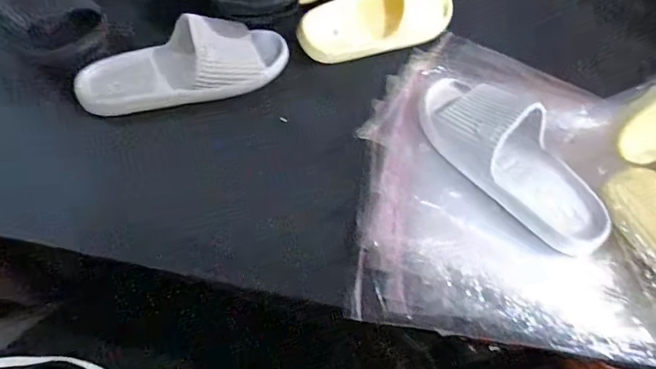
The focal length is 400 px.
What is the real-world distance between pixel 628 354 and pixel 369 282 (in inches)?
9.78

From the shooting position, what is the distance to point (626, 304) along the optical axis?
38.5 centimetres

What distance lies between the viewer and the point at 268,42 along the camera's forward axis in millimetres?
558

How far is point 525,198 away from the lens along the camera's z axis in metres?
0.449

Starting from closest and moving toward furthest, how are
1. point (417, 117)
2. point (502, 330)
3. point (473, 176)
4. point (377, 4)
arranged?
point (502, 330), point (473, 176), point (417, 117), point (377, 4)

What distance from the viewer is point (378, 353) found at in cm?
58.6

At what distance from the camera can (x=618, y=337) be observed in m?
0.372

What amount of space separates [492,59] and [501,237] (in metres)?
0.306

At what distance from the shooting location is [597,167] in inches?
18.27

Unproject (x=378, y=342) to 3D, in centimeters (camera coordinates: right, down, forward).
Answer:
(7.6, 23.6, 59.6)

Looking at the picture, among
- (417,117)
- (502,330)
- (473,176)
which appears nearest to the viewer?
(502,330)

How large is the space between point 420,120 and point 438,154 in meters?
0.051

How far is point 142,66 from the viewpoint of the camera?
52.6 cm

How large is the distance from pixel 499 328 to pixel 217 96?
0.434 meters

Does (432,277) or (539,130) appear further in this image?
(539,130)

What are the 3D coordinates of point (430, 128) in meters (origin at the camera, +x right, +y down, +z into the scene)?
(0.125, -0.068, 0.484)

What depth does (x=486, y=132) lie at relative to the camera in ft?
1.451

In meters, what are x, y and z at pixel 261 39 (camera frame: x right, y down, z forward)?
(-0.089, -0.198, 0.555)

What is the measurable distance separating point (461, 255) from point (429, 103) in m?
0.200

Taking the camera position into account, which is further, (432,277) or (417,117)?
(417,117)

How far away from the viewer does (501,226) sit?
43.4cm

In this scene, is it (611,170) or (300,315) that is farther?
(300,315)

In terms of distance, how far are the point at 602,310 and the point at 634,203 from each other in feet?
0.418
